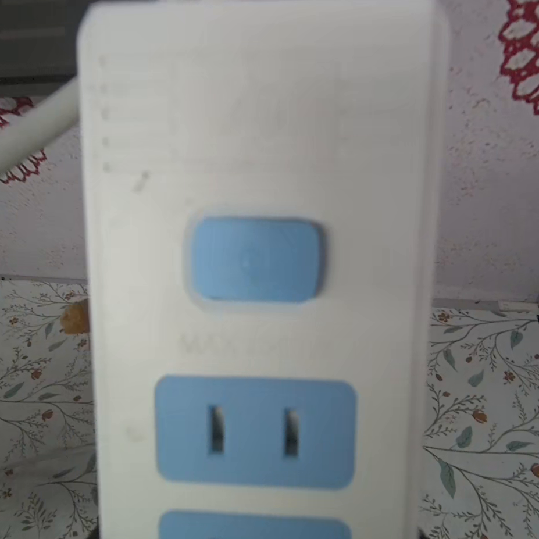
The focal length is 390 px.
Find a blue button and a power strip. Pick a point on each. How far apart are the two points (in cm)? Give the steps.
Blue button: pixel (254, 257), depth ≈ 5.8 cm
Power strip: pixel (261, 110), depth ≈ 5.6 cm
Difference in the image plane ≈ 2.0 cm
Depth difference = 5.8 - 5.6 = 0.2 cm
Straight-line distance = √(difference in the image plane² + depth difference²) = √(2.0² + 0.2²) = 2.0 cm
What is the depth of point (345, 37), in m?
0.055
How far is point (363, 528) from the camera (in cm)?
6.2
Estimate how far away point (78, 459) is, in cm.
50.0
